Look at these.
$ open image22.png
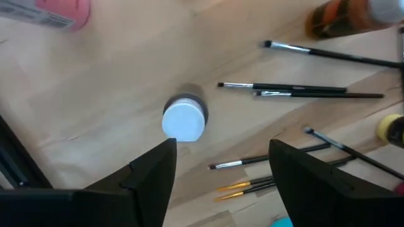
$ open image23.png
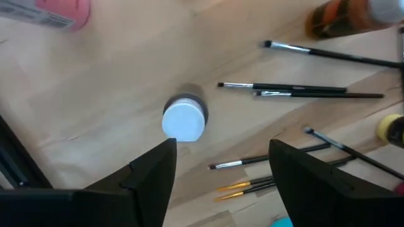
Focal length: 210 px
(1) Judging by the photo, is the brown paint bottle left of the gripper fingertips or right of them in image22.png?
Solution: right
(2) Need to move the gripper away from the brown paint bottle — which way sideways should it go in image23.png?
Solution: left
